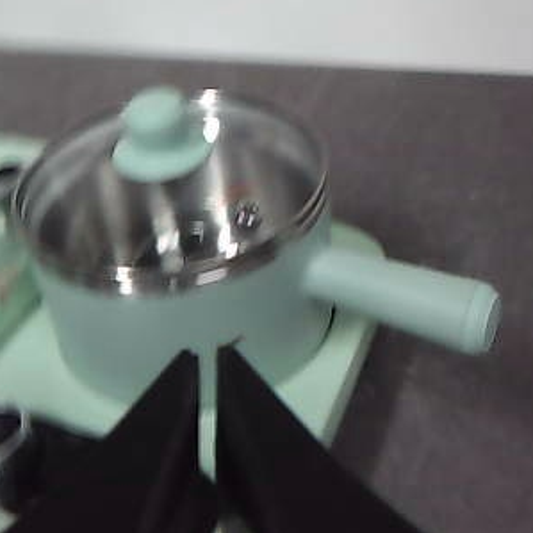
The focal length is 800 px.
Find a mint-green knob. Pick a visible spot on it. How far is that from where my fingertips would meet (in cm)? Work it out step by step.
Where the fingertips would meet: pixel (209, 375), depth ≈ 12.3 cm
Mint-green knob: pixel (163, 145), depth ≈ 38.1 cm
Forward = object depth − fingertip depth = 38.1 − 12.3 = 25.8 cm
Right of the fingertips ≈ -2.0 cm
Down from the fingertips ≈ -4.8 cm
Total distance = √(forward² + right² + down²) = √(25.8² + (-2.0)² + (-4.8)²) = 26.3 cm
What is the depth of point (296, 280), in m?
0.37
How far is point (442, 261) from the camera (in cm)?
53.4
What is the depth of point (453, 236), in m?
0.55
